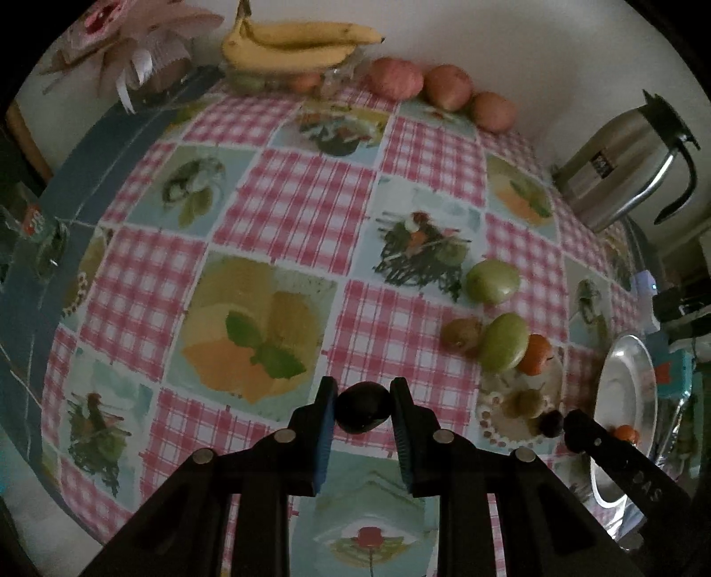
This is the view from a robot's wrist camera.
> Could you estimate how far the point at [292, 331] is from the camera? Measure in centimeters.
Approx. 20 centimeters
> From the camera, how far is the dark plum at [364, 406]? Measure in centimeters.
Approx. 11 centimeters
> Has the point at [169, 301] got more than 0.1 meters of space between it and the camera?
Yes
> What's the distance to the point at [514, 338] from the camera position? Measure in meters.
Approx. 0.19 meters
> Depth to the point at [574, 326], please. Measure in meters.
Approx. 0.25 meters
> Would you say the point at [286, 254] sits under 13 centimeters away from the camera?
No
